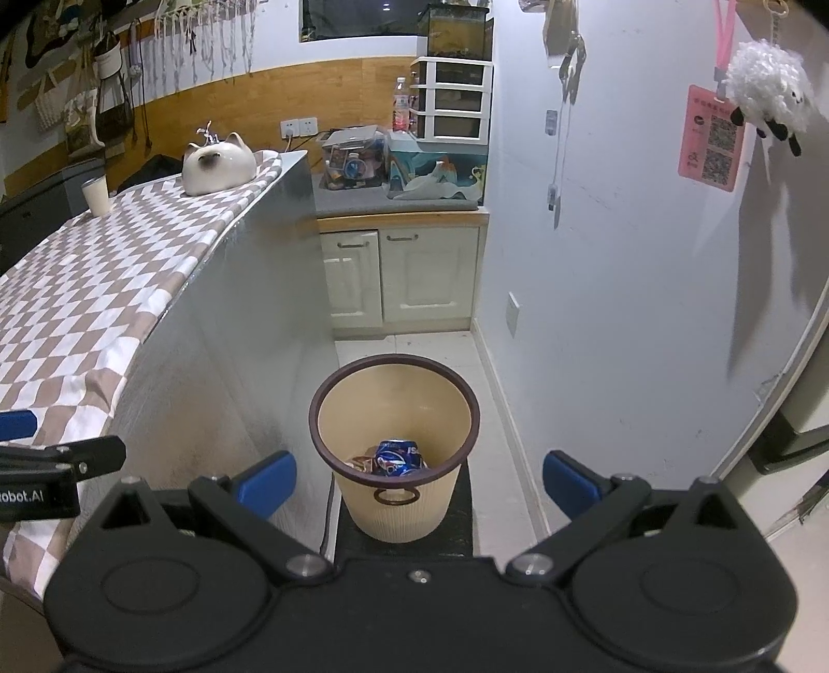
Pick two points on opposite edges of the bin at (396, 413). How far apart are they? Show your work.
Actual size ≈ 23.2 cm
Opposite edges: (334, 476), (478, 403)
Apparent size = sqrt((478 - 334)^2 + (476 - 403)^2) = 161 px
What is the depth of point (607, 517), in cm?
6.8
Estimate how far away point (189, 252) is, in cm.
40.0
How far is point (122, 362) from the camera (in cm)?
24.7
